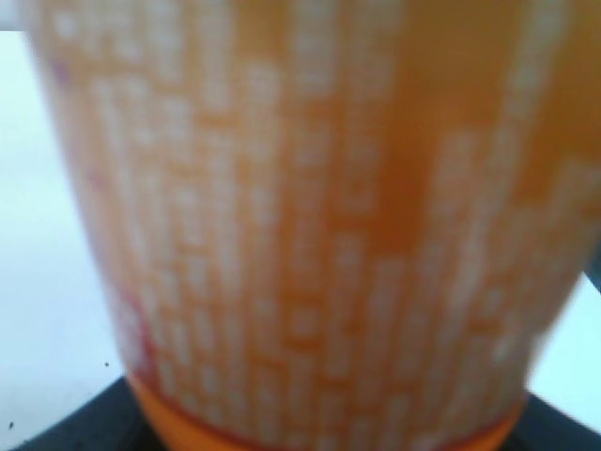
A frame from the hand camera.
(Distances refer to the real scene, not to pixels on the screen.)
Euclidean point (589,415)–point (27,171):
0.29 metres
lens-to-point (589,415) distance:
0.16 metres
depth to point (595,366):
0.17 metres
lens-to-point (36,303) distance:
0.19 metres
